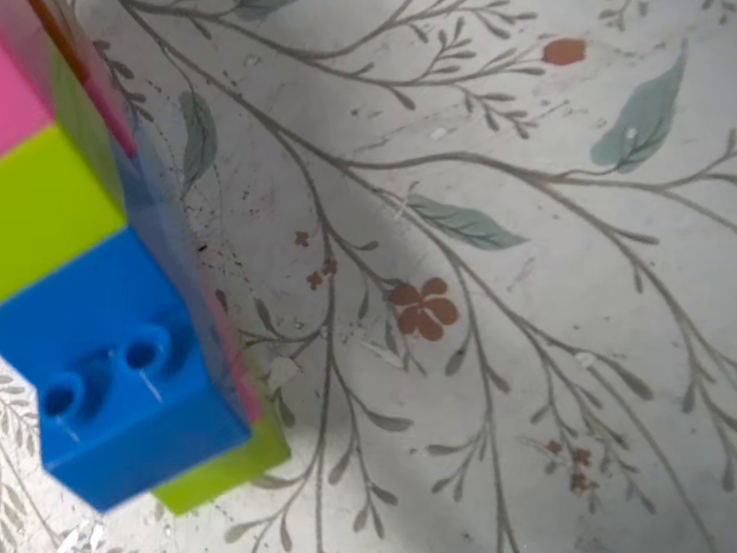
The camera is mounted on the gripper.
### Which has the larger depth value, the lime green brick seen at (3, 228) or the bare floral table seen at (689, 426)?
The bare floral table, it's more distant.

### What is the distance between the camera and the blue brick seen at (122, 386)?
Around 9.7 centimeters.

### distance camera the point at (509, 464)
It's roughly 17.4 centimeters from the lens.

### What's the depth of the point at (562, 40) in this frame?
18.1 centimeters from the camera.

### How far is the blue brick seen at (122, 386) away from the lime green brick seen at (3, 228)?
That's roughly 3.0 centimeters.

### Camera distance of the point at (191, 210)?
Approximately 17.1 centimeters.

